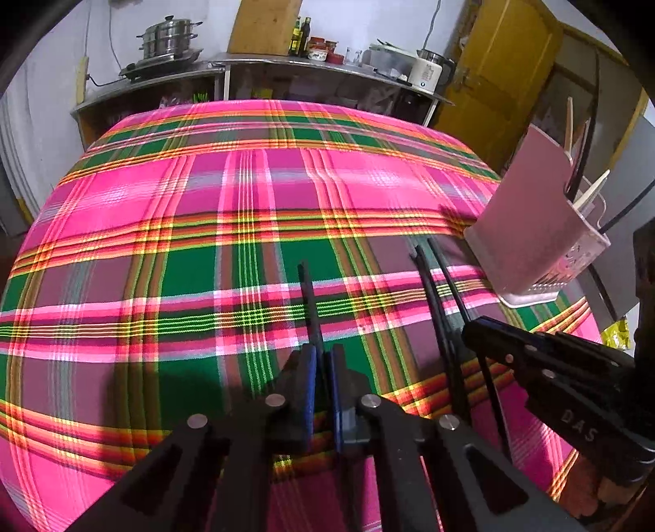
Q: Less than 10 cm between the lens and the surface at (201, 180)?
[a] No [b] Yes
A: [a] No
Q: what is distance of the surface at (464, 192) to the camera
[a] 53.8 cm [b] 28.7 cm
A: [b] 28.7 cm
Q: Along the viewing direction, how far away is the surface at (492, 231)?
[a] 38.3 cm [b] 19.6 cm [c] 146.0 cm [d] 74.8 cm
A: [b] 19.6 cm
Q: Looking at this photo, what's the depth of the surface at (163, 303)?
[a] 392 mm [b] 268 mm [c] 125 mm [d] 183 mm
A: [c] 125 mm
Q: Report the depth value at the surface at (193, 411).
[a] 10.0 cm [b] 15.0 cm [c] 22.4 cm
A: [a] 10.0 cm
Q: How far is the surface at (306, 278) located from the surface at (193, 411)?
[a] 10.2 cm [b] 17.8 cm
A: [a] 10.2 cm
